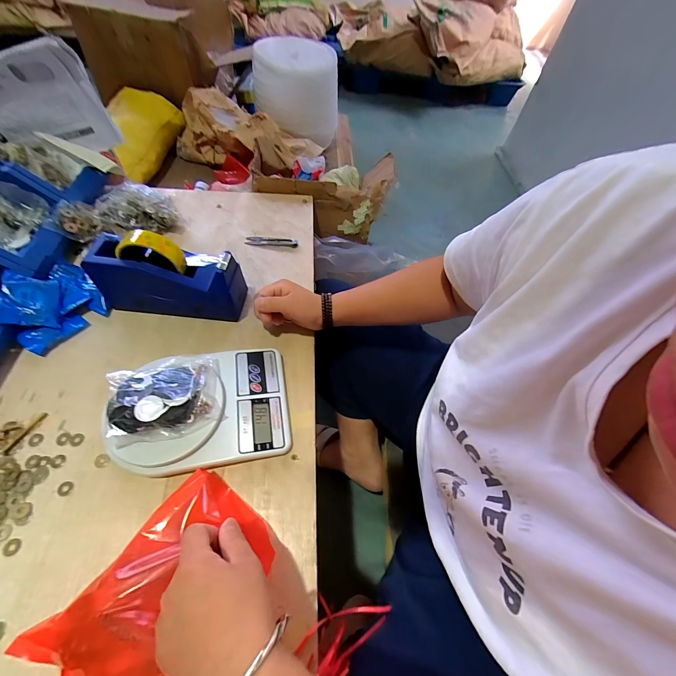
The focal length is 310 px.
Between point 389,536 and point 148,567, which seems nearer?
point 148,567

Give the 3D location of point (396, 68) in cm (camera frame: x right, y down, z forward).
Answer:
(34.9, -161.8, 186.9)

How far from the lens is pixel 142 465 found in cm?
34.7

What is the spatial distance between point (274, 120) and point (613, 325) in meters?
1.235

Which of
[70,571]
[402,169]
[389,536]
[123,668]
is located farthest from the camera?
[402,169]

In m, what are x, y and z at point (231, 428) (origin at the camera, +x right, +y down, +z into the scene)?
(-0.130, 0.111, 0.383)

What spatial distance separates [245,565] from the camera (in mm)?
249

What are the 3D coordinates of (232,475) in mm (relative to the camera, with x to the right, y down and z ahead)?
(-126, 165, 374)

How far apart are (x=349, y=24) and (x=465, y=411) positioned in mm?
2355

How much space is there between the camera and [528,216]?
23.7 cm

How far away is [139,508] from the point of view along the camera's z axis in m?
0.353

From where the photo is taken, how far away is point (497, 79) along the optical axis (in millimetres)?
1922

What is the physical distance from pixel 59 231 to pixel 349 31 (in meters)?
2.048

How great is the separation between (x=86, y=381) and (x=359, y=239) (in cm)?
60.9

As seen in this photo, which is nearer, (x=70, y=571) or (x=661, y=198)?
(x=661, y=198)

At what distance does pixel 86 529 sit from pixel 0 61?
702mm

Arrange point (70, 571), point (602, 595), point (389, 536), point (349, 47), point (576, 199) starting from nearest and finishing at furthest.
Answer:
point (602, 595) → point (576, 199) → point (70, 571) → point (389, 536) → point (349, 47)

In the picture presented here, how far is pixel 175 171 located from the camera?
3.789ft

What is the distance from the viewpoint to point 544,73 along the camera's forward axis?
139.8 cm

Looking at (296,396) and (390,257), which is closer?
(296,396)

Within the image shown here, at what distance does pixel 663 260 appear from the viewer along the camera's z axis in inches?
6.47

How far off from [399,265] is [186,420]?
1.766ft

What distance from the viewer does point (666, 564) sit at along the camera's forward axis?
14.9 cm
